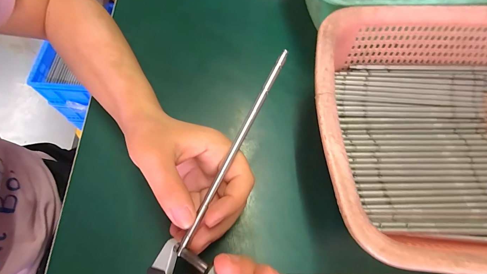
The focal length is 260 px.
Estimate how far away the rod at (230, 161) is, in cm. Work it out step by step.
Opposite edges: (287, 50), (178, 255)
Real size ≈ 16.4 cm
Size in the image = √((287 - 178)² + (255 - 50)²) = 232 px
Distance from the camera = focal length × real size / size in the image = 260 × 16.4 / 232 = 18.4 cm
